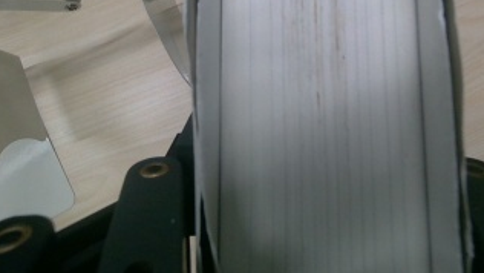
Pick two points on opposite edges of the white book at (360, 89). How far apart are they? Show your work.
Real size ≈ 4.8 cm
Endpoints: (195, 98), (451, 85)
Size in pixels = √((451 - 195)² + (98 - 85)²) = 256 px
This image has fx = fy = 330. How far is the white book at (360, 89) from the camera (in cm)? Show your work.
Depth = focal length · real size / size in pixels = 330 · 4.8 / 256 = 6.2 cm
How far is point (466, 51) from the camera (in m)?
0.306
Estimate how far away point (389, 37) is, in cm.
6.3
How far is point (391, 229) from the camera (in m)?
0.061
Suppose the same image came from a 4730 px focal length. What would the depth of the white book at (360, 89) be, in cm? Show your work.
Depth = focal length · real size / size in pixels = 4730 · 4.8 / 256 = 88.7 cm
